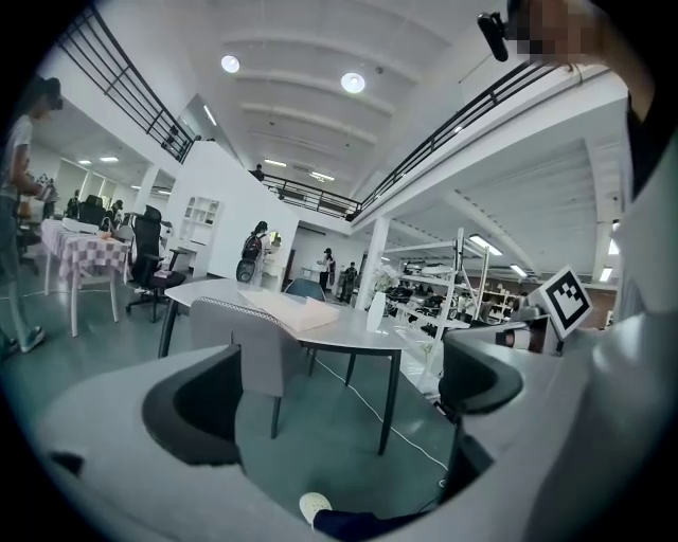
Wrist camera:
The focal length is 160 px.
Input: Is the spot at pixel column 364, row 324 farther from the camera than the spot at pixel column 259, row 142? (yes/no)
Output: No
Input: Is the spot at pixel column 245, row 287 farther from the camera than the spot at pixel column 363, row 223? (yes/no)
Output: No
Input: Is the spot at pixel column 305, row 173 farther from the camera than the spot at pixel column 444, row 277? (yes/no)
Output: Yes
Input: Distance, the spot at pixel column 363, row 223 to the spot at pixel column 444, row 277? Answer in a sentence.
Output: The distance separating the spot at pixel column 363, row 223 and the spot at pixel column 444, row 277 is roughly 300 cm.
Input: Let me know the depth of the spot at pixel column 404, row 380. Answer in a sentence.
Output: Looking through the camera, the spot at pixel column 404, row 380 is about 151 cm away.
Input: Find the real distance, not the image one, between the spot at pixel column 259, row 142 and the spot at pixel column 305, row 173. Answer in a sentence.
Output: In the real scene, the spot at pixel column 259, row 142 and the spot at pixel column 305, row 173 are separated by 280 cm, point to point.
